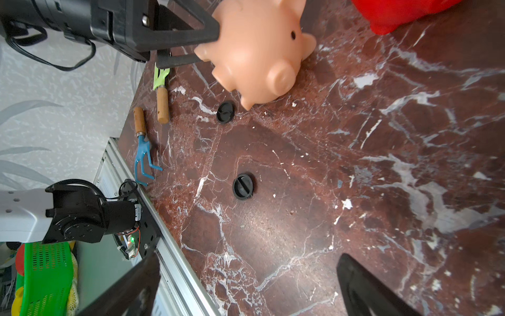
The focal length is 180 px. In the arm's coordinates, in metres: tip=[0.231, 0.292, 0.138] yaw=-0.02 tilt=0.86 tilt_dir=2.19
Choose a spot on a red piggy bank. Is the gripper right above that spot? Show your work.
Red piggy bank: pixel (386, 13)
Going straight down, the gripper lands at: (314, 227)
Error right in the image ≈ 0.082 m
Error up in the image ≈ 0.173 m
Image right, in the arm's axes = (cos(yaw), sin(yaw)) = (cos(-0.02), sin(-0.02)) = (1.000, -0.020)
Image up, in the arm's axes = (-sin(yaw), cos(yaw)) = (0.020, 1.000)
Move = error right × image right + error up × image up = 0.082 × (1.000, -0.020) + 0.173 × (0.020, 1.000) = (0.085, 0.171) m
Goal = tip + move = (0.231, 0.292) + (0.085, 0.171) = (0.316, 0.463) m
Distance to move = √(0.085² + 0.171²) = 0.191 m
Lined up (within 0.02 m)? 0.191 ≥ 0.02, so no
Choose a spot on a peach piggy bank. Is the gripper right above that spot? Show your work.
Peach piggy bank: pixel (260, 49)
Going straight down, the gripper lands at: (314, 227)
Error right in the image ≈ -0.015 m
Error up in the image ≈ 0.157 m
Image right, in the arm's axes = (cos(yaw), sin(yaw)) = (cos(-0.02), sin(-0.02)) = (1.000, -0.020)
Image up, in the arm's axes = (-sin(yaw), cos(yaw)) = (0.020, 1.000)
Move = error right × image right + error up × image up = -0.015 × (1.000, -0.020) + 0.157 × (0.020, 1.000) = (-0.012, 0.157) m
Goal = tip + move = (0.231, 0.292) + (-0.012, 0.157) = (0.219, 0.449) m
Distance to move = √((-0.012)² + 0.157²) = 0.157 m
Lined up (within 0.02 m)? 0.157 ≥ 0.02, so no
